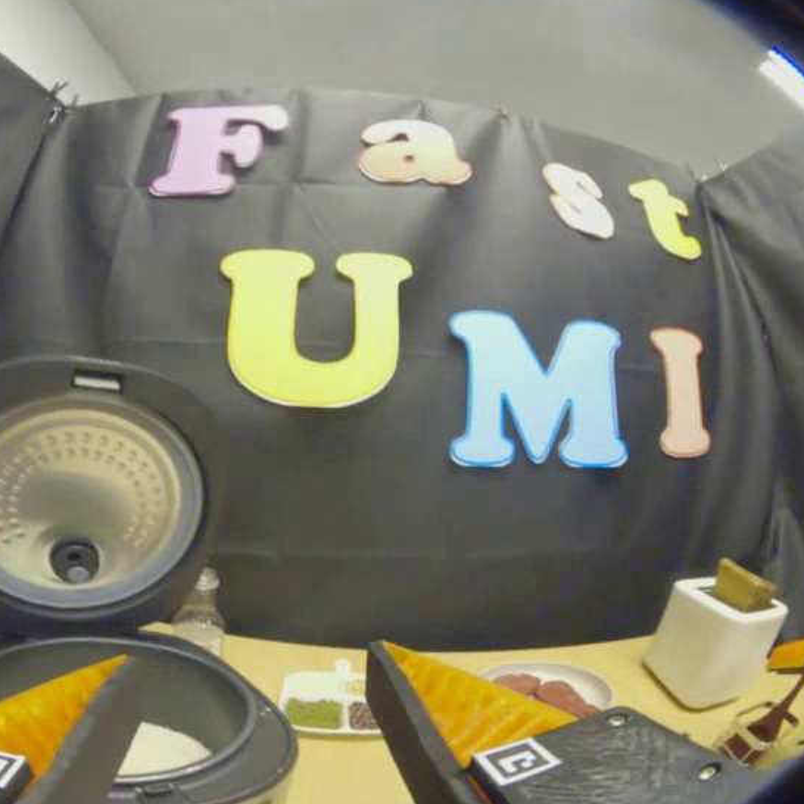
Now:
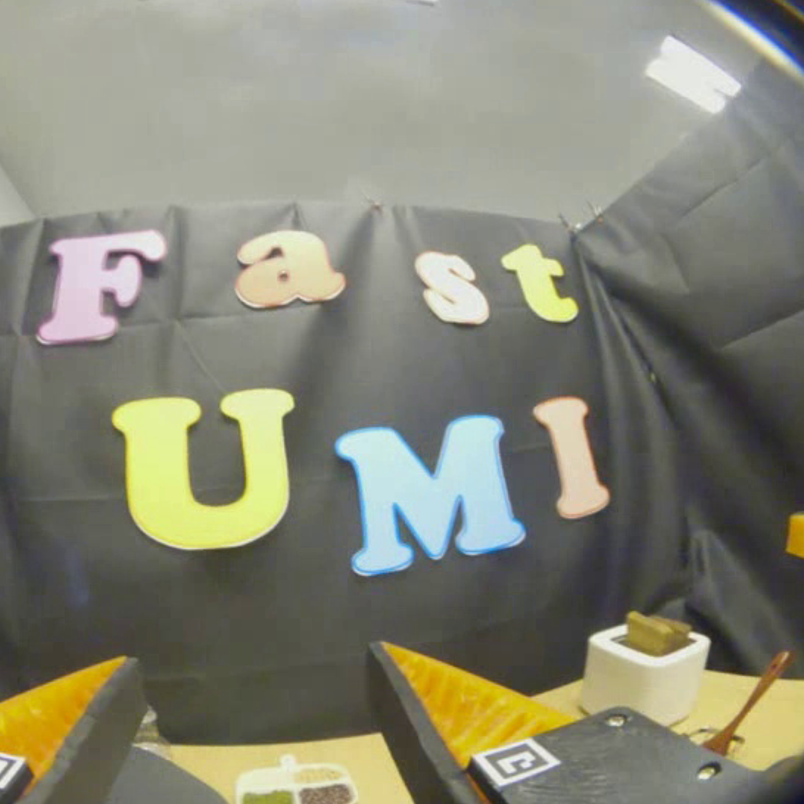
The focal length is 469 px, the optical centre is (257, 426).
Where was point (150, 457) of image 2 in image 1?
[257, 305]
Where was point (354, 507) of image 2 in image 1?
[461, 388]
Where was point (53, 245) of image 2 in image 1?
[172, 113]
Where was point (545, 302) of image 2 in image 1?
[669, 236]
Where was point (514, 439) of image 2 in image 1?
[629, 356]
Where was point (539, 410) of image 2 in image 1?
[656, 335]
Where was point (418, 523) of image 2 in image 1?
[525, 419]
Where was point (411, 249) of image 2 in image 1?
[539, 158]
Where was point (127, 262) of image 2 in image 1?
[247, 130]
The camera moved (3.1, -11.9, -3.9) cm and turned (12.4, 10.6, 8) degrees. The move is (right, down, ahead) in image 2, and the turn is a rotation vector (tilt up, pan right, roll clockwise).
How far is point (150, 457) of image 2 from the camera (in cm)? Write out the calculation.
Same point in image 1: (257, 305)
Lens distortion: too large to triangulate
Depth by eye ≈ 93.8 cm
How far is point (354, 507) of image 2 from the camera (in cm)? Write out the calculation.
Same point in image 1: (461, 388)
Lens distortion: too large to triangulate
Depth by eye ≈ 90.6 cm
